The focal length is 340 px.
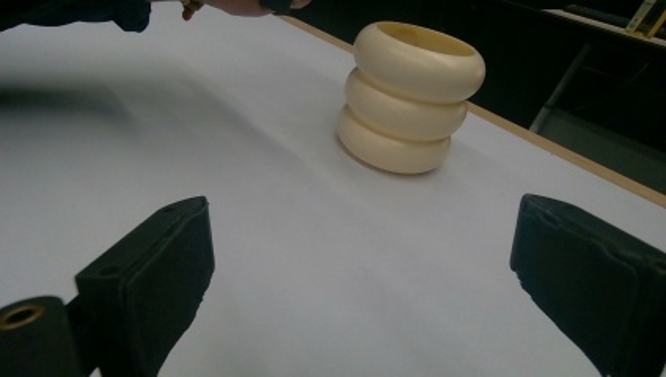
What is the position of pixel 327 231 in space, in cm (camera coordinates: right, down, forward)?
(-0.3, 2.8, 21.9)

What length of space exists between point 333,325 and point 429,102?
167 millimetres

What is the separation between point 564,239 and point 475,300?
13.9 cm

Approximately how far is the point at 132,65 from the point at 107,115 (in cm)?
10.8

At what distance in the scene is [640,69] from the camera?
1309 millimetres

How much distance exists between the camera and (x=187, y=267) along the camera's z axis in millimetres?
76

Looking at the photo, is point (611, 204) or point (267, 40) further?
point (267, 40)

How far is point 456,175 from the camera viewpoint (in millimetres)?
308

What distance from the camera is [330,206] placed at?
0.24m

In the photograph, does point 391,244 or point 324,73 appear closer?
point 391,244

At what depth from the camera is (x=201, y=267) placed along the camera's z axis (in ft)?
0.27

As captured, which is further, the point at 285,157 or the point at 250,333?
the point at 285,157

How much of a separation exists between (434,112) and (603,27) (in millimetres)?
1107

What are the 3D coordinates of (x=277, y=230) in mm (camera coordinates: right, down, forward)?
(-34, 26, 211)

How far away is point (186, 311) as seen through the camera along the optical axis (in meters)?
0.08

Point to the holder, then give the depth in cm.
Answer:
[409, 95], 24.2 cm

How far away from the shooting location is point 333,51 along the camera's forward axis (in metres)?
0.53

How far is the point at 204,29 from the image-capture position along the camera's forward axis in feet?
1.59
